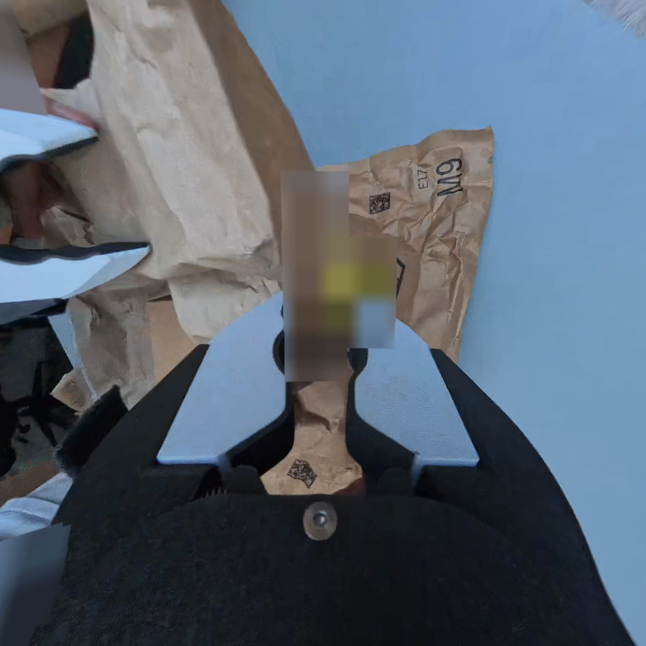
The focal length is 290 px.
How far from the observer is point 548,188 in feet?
0.675

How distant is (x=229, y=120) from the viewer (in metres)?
0.111

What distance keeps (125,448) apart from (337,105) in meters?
0.310

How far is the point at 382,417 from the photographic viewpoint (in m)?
0.071

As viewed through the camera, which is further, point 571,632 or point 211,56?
point 211,56

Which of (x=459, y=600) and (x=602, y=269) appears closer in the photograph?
(x=459, y=600)

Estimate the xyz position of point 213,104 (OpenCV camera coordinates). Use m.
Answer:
(-0.042, -0.084, 0.111)

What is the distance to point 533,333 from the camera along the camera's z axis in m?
0.221

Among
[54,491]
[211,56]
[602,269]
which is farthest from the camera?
[54,491]

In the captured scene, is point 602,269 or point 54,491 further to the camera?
point 54,491

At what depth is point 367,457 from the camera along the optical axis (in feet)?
0.235

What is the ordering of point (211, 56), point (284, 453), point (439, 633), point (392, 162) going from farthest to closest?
point (392, 162)
point (211, 56)
point (284, 453)
point (439, 633)

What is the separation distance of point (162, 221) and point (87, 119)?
0.058 metres

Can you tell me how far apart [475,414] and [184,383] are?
0.077 metres

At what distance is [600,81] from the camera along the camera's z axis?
0.187 meters

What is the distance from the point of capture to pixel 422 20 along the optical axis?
0.227 metres

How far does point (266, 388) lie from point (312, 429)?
0.406 ft

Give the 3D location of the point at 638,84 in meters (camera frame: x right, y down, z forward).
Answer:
(0.199, -0.150, 0.179)

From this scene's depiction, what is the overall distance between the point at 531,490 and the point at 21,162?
0.708 feet

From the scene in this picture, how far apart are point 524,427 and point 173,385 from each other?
0.261m

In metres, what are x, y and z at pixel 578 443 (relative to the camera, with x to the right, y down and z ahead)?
(0.192, 0.090, 0.216)

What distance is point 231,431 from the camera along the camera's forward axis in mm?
67

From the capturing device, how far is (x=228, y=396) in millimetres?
76
